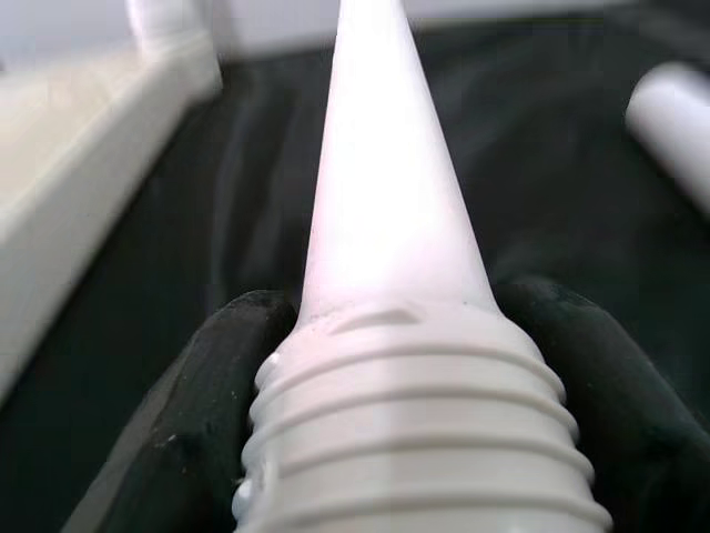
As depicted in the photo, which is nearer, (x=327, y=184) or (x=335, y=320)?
(x=335, y=320)

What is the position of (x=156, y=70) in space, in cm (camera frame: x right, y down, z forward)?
(-12.3, -11.8, 28.2)

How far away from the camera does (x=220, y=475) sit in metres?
0.058

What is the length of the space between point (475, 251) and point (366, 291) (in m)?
0.026

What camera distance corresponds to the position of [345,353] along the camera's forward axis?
0.059 metres

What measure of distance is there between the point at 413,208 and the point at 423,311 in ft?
0.096

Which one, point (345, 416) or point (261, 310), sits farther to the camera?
point (261, 310)

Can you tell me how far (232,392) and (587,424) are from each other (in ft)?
0.164

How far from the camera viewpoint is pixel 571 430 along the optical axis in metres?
0.062

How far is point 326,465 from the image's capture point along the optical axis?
5.5 centimetres

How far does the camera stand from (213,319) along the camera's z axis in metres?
0.077

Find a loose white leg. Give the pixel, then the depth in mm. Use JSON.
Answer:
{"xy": [383, 167], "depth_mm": 95}

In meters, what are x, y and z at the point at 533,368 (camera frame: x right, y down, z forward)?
(0.025, 0.015, 0.061)

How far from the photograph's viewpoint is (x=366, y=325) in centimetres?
6.2

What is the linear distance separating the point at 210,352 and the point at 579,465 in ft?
0.179

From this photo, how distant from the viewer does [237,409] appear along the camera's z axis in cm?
6.2

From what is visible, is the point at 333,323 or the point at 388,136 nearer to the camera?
the point at 333,323

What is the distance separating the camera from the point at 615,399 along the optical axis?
61 millimetres
